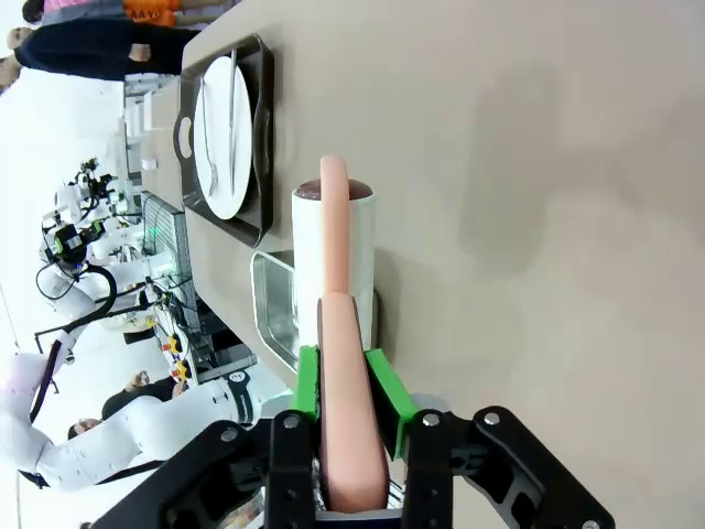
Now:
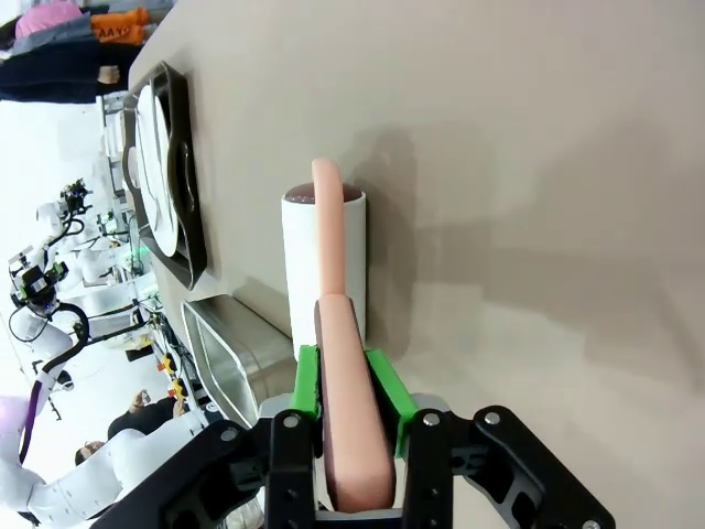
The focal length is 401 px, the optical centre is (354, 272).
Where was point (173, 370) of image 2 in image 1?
[178, 351]
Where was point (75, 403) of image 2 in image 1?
[73, 378]
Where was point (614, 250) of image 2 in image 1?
[657, 193]
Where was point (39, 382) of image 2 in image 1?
[58, 342]
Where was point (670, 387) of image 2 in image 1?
[696, 287]
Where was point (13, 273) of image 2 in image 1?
[45, 230]
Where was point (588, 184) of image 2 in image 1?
[642, 150]
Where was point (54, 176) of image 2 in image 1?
[68, 153]
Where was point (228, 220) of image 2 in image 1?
hidden
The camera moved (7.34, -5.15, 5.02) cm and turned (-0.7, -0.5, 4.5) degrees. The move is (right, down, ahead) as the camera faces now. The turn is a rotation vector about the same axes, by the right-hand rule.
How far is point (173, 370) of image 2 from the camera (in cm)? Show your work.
In image 1: (178, 351)
Lens distortion: too large to triangulate
Depth by eye ~ 188.9 cm
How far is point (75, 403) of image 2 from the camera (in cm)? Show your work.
In image 1: (73, 378)
Lens distortion: too large to triangulate
Depth by eye ~ 323.8 cm
